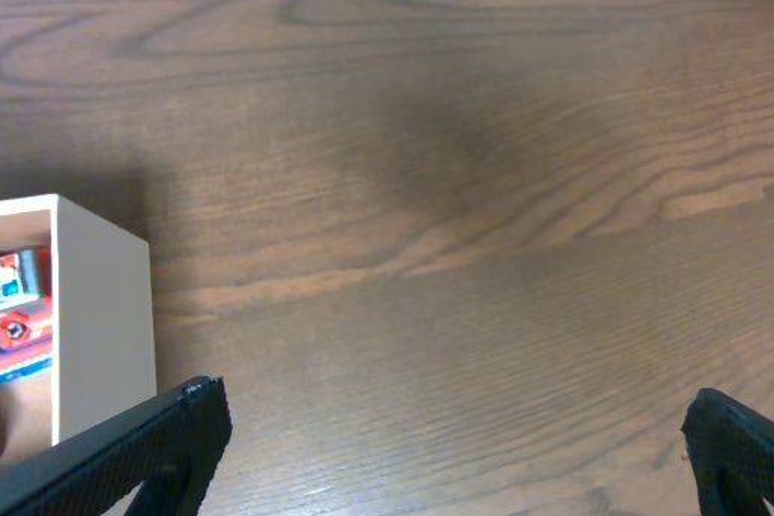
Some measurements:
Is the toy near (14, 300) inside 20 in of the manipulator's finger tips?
yes
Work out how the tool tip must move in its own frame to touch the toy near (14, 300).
left by 9.6 in, down by 2.7 in and forward by 6.2 in
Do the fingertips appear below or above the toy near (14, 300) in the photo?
below
